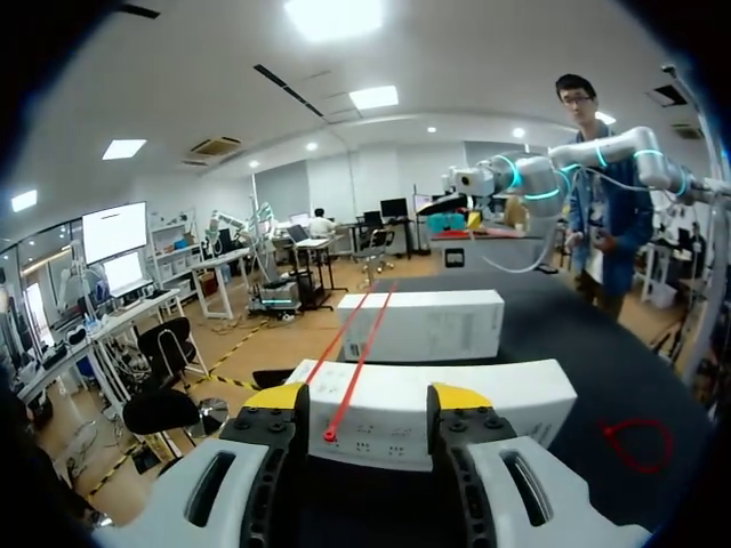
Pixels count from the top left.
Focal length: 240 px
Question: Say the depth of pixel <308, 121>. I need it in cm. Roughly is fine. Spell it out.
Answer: Three hundred nine centimetres

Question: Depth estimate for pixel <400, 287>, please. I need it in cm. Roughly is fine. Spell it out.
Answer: Eighty-one centimetres

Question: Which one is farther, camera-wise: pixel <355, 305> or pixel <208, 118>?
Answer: Pixel <208, 118>

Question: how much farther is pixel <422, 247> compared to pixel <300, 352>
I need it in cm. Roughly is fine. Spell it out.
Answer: Three hundred eighteen centimetres

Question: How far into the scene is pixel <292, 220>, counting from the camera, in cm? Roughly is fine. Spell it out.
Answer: Five hundred sixty-six centimetres

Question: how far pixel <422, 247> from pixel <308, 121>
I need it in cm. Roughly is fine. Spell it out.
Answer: Three hundred thirty-five centimetres

